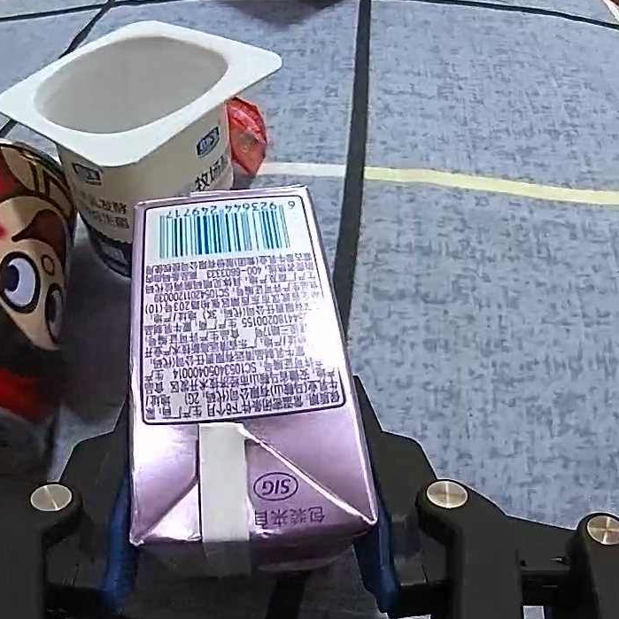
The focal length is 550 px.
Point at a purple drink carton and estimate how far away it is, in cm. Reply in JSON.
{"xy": [250, 465], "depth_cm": 7.6}
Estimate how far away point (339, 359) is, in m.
0.086
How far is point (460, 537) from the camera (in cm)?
6.5
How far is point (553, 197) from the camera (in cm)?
16.4
